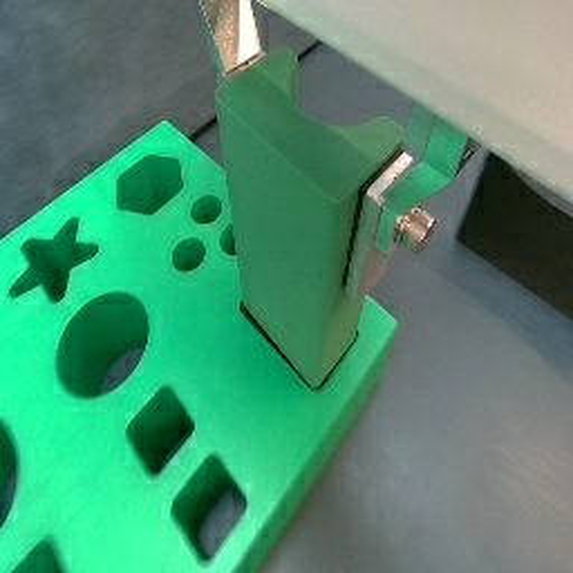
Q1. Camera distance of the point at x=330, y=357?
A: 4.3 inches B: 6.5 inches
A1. B: 6.5 inches

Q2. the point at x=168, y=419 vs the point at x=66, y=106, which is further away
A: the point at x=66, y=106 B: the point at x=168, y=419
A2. A: the point at x=66, y=106

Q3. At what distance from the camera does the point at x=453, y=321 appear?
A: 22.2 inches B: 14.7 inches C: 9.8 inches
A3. C: 9.8 inches

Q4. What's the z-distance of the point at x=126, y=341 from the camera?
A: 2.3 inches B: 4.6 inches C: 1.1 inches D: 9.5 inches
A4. D: 9.5 inches

